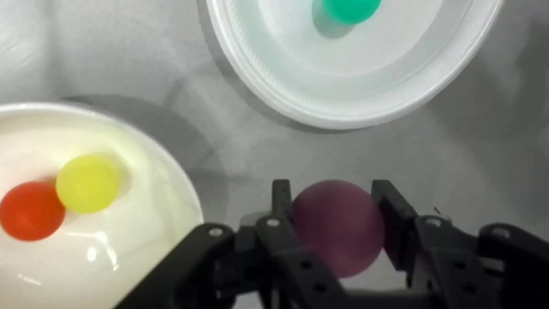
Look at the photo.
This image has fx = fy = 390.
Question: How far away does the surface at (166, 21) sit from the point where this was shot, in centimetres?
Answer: 26.2 centimetres.

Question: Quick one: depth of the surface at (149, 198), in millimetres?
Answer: Estimated at 285 millimetres.

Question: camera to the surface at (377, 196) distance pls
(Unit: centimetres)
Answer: 16.3 centimetres.

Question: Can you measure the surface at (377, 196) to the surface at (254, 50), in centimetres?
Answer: Approximately 15.2 centimetres.

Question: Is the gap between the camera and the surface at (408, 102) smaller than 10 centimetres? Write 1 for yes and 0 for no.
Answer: 0

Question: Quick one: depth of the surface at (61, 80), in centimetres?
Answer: 25.7 centimetres from the camera.

